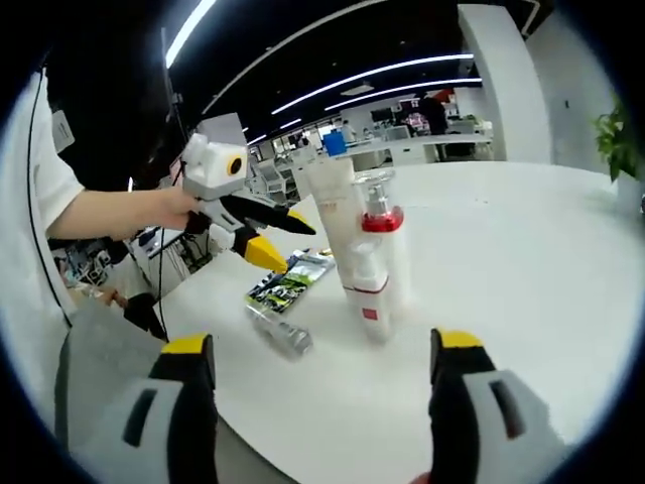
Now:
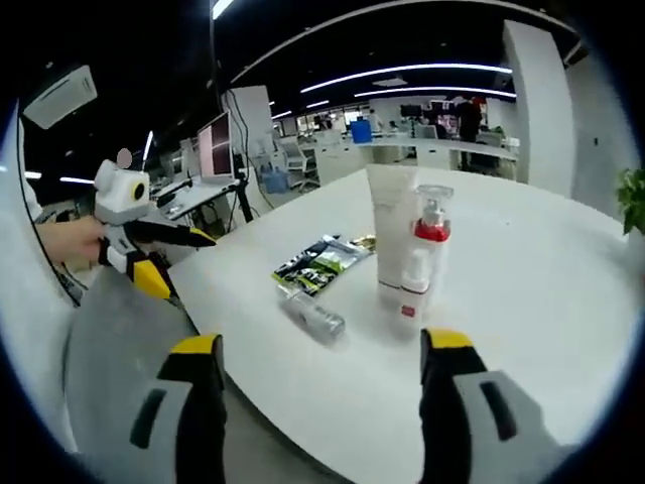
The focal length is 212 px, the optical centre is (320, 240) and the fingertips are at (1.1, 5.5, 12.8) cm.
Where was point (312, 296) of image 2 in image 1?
[281, 313]
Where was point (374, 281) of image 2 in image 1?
[341, 288]
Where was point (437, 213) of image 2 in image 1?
[382, 200]
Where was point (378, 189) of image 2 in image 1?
[319, 188]
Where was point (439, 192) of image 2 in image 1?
[380, 177]
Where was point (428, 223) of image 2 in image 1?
[374, 213]
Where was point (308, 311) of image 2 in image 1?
[273, 328]
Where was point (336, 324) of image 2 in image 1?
[300, 337]
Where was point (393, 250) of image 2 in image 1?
[344, 250]
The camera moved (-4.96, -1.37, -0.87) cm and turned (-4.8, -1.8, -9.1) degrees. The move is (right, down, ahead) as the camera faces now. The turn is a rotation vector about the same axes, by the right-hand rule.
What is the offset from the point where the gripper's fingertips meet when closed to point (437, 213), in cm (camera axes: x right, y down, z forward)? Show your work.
Match in image 1: (382, 200)
Lens distortion: too large to triangulate
Depth by eye ~ 18.4 cm
Right of the camera ~ 11.5 cm
Down from the camera ~ -2.7 cm
From the fingertips = (right, down, depth) - fingertips = (11.5, -2.7, 18.4) - (1.1, 5.5, 12.8) = (10.4, -8.2, 5.6) cm
Between the fingers? no
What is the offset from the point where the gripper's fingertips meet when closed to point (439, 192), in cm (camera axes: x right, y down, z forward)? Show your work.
Match in image 1: (380, 177)
Lens distortion: too large to triangulate
Depth by eye ~ 18.2 cm
Right of the camera ~ 11.8 cm
Down from the camera ~ -4.8 cm
From the fingertips = (right, down, depth) - fingertips = (11.8, -4.8, 18.2) - (1.1, 5.5, 12.8) = (10.7, -10.3, 5.4) cm
Between the fingers? no
